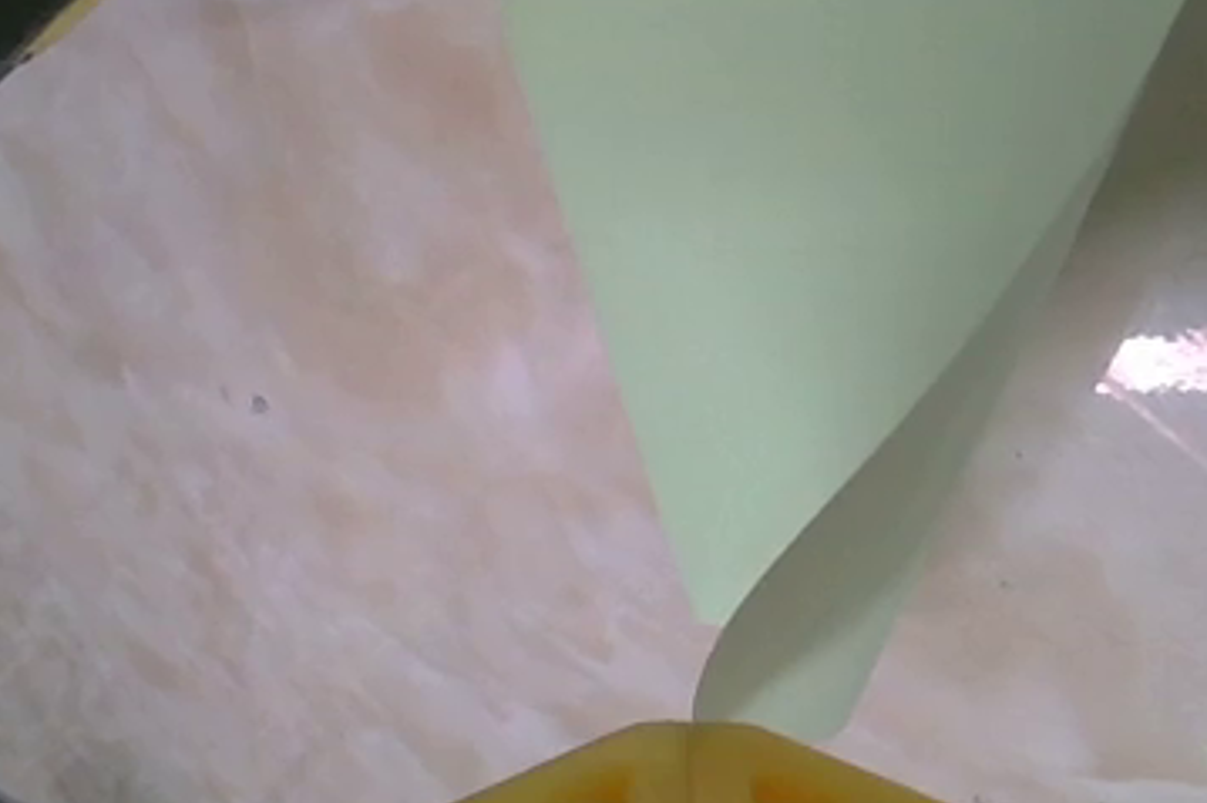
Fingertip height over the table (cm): 5.3
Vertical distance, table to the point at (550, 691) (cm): 0.0
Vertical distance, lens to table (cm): 10.4
